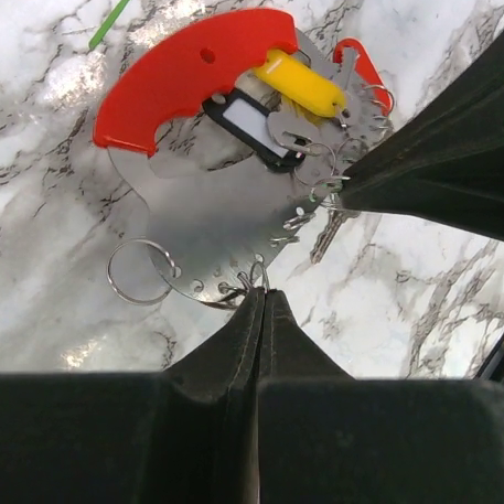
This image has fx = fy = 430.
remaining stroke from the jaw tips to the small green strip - 9.9 cm
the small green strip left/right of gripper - left
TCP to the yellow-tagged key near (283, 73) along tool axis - 9.8 cm
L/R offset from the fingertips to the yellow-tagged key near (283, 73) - right 0.6 cm
